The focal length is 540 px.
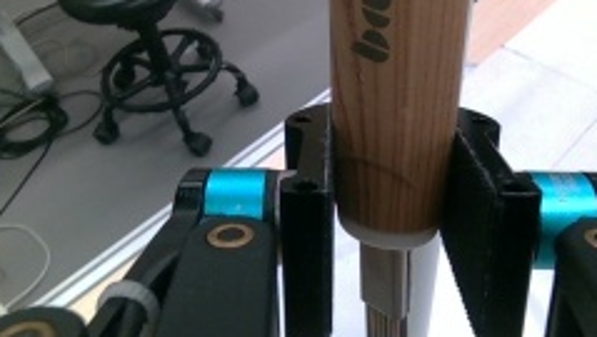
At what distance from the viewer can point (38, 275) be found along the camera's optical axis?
1283mm

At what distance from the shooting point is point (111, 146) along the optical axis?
150.8cm

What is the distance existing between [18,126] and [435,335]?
59.57 inches

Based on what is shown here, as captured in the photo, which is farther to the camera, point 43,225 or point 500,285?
point 43,225

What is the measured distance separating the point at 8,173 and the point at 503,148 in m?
1.38

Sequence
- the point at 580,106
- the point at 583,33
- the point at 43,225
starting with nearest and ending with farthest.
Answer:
the point at 580,106
the point at 583,33
the point at 43,225

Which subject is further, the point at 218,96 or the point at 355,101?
the point at 218,96

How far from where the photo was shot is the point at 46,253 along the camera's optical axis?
131.8 cm

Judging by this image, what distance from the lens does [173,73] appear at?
4.724 ft

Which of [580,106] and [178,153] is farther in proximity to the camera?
[178,153]

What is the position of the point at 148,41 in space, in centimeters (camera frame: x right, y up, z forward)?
(-36.9, 31.7, 135.2)

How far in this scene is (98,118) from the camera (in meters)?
1.58

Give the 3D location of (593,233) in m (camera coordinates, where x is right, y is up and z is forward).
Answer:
(0.039, -0.009, 0.069)

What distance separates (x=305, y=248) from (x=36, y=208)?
1.48 m

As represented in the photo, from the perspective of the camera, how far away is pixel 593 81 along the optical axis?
0.54 metres

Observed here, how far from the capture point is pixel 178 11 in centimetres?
188.9

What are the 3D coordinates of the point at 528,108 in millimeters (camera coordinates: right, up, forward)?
(229, 59, 522)

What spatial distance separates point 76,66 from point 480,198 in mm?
1860

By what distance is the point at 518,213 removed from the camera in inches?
2.85

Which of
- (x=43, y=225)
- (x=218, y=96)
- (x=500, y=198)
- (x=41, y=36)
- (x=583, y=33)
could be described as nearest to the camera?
(x=500, y=198)

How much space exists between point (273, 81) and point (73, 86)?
620 mm

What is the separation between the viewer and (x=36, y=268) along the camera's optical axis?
4.252 feet
